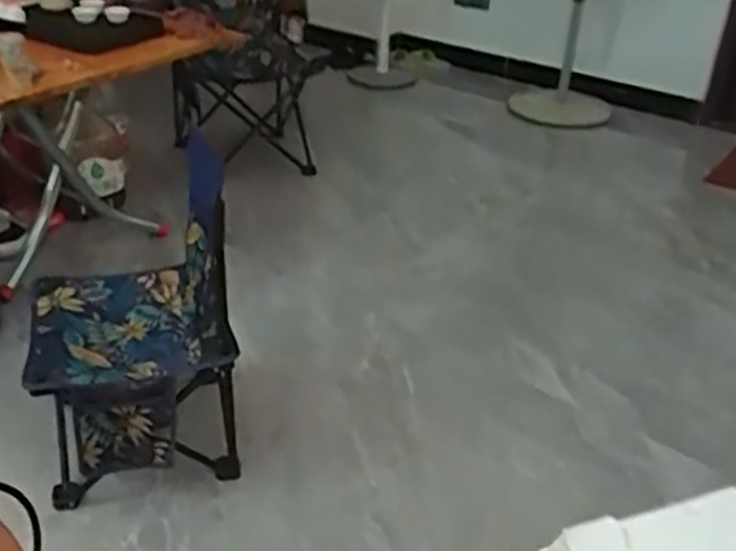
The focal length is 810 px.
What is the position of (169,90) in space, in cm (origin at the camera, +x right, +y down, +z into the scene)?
(-67.3, -62.6, 269.7)

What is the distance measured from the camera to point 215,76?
2.629m

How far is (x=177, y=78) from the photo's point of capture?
2683 millimetres

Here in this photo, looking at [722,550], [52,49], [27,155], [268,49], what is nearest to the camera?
[722,550]

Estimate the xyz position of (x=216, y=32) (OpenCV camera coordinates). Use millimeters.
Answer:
(-356, -572, 1878)

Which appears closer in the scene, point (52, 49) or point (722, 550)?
point (722, 550)

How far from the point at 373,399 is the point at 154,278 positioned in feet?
1.763

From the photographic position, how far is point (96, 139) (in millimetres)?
2322

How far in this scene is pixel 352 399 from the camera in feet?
5.747

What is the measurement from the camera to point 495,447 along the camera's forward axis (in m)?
1.573

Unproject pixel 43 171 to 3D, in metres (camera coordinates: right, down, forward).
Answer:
(-0.944, -0.302, 2.301)

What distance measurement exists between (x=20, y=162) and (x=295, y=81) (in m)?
0.978

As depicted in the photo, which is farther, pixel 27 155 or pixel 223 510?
pixel 27 155

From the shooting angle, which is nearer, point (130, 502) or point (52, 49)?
point (130, 502)

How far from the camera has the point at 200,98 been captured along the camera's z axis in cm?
257.1

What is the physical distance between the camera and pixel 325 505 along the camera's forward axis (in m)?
1.384

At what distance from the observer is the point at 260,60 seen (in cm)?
278.4

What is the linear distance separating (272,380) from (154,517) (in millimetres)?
506

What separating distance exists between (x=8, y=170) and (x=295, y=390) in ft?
3.846

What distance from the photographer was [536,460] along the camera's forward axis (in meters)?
1.564

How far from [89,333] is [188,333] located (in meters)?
0.181

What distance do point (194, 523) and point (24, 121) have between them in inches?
44.46

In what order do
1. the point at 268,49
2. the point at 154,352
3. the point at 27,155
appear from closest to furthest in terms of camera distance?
the point at 154,352, the point at 27,155, the point at 268,49
